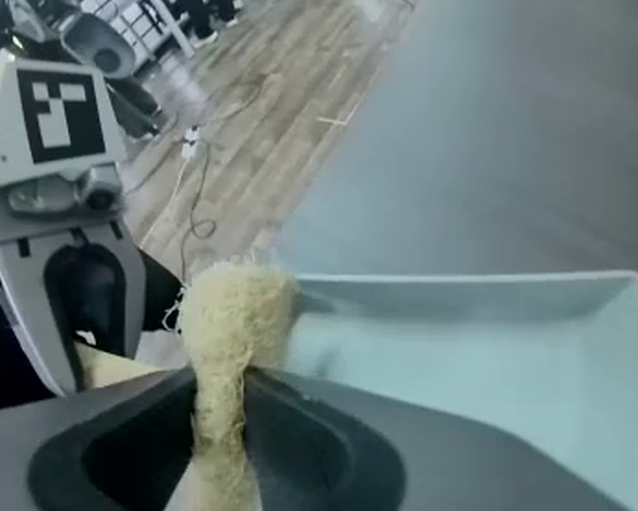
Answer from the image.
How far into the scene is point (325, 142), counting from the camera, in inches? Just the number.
48.0
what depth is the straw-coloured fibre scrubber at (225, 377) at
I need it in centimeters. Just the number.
10.0
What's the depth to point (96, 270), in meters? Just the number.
0.140
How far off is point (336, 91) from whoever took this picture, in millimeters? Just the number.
1341
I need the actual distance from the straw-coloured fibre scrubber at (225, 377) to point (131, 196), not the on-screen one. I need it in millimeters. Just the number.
1697
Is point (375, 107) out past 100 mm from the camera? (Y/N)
Y
